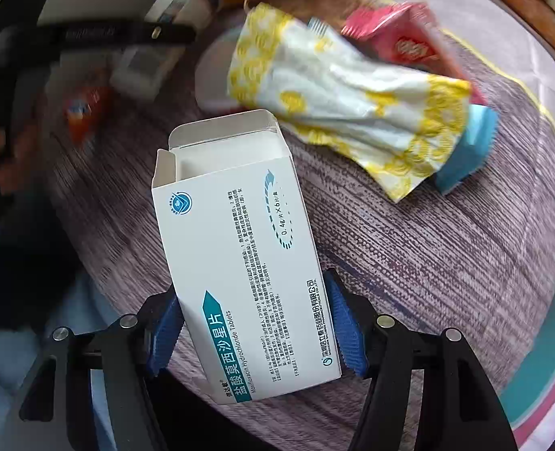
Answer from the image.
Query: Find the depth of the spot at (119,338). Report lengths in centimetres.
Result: 6.3
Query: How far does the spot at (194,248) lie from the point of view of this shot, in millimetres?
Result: 95
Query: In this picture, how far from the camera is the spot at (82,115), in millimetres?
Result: 162
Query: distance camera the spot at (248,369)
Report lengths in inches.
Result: 3.8
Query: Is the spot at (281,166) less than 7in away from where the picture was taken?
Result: Yes
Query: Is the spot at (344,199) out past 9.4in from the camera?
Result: No
